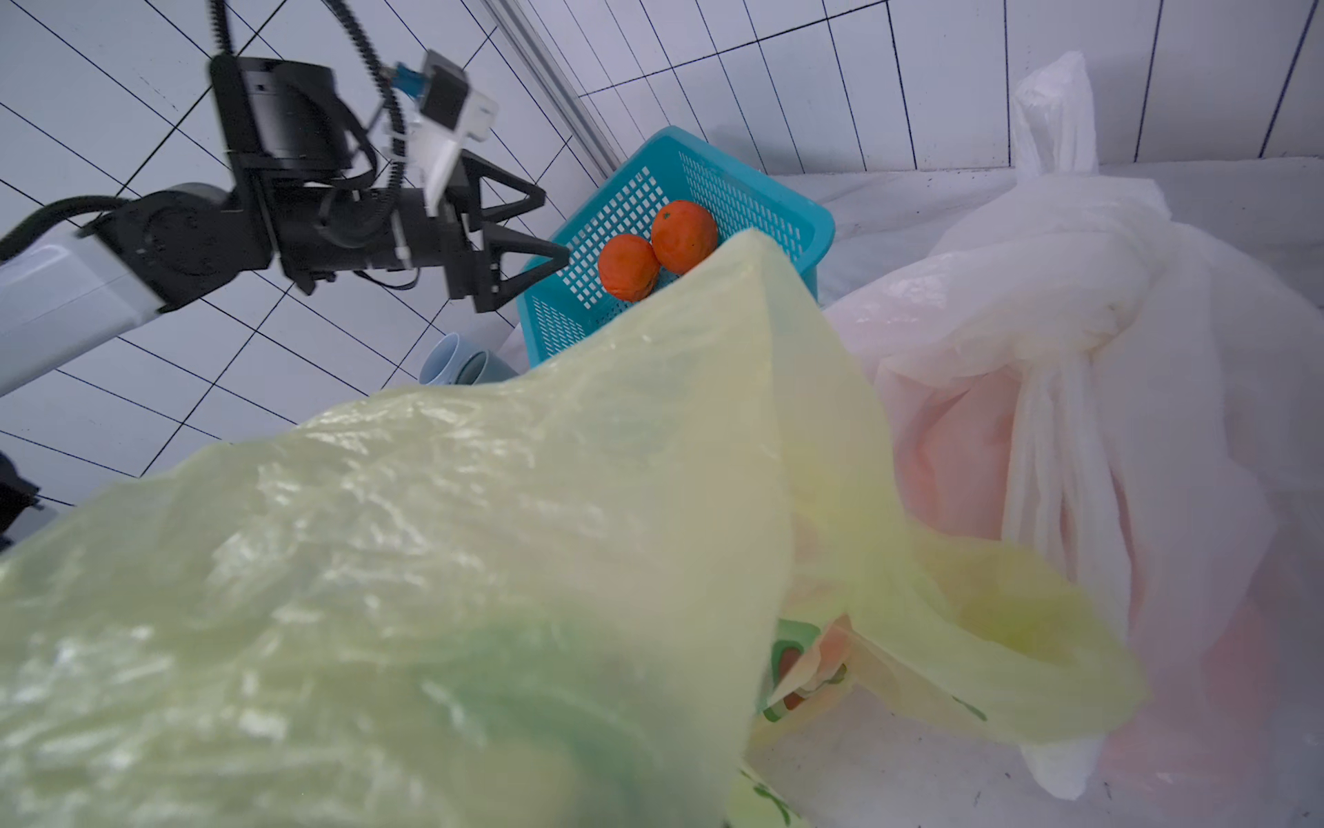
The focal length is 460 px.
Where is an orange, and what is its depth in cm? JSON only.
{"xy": [683, 222], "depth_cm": 50.1}
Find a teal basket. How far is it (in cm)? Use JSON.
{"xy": [678, 168], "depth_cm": 54.8}
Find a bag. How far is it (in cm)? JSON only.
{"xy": [1091, 363], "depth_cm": 18.8}
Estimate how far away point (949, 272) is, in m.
0.218
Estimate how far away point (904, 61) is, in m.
0.380
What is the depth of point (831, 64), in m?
0.421
